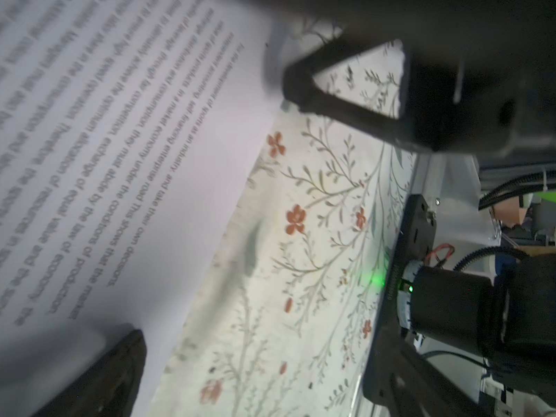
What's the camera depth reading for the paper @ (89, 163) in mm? 81
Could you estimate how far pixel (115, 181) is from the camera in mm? 86
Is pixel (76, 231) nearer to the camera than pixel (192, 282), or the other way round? pixel (76, 231)
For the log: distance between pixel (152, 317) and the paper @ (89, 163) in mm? 63
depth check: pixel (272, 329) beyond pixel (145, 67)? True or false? true
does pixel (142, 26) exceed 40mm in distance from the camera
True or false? true
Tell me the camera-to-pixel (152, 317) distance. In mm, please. 96
